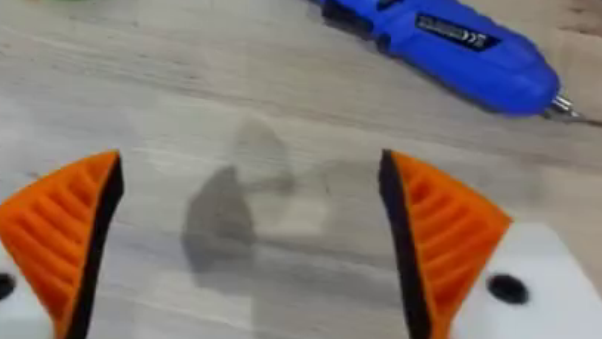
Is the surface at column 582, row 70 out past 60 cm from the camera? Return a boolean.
false

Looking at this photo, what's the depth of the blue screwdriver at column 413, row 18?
32.5 cm

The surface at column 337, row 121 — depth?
37.0 cm

